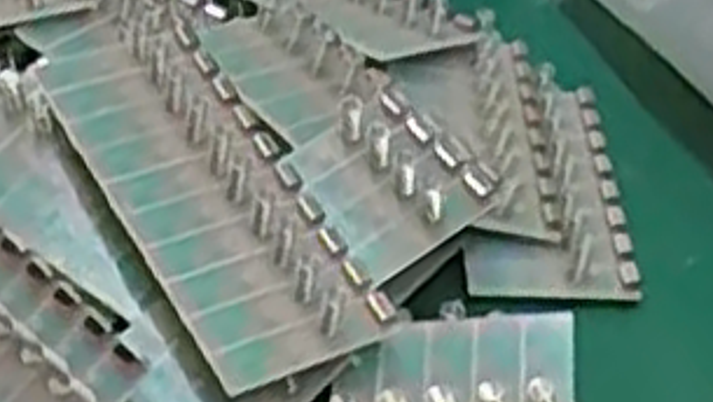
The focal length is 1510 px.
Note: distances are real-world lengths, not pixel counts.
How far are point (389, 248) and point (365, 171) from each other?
0.72 inches

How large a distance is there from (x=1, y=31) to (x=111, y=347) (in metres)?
0.092

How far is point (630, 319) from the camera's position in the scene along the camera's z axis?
0.278 m

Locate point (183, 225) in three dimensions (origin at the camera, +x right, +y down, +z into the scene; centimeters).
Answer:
(-3.0, 0.4, 25.8)

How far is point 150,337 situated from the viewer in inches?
10.03

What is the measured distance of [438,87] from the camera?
0.313 meters

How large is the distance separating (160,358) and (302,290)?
1.03 inches

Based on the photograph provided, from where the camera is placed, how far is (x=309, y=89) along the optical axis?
0.293 m

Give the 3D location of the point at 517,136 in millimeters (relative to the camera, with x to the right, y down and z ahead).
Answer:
(33, -13, 306)

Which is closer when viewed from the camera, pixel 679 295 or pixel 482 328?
pixel 482 328

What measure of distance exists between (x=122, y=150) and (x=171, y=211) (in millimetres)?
18

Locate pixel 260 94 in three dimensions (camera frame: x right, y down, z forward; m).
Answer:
(-0.018, -0.020, 0.288)

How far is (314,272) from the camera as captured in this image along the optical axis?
25.3cm

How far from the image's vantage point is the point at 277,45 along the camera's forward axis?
0.988 feet

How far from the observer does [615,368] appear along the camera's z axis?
0.877ft

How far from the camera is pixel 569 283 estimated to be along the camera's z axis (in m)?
0.281

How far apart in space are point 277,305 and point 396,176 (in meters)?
0.037

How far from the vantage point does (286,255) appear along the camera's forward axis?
0.254 m
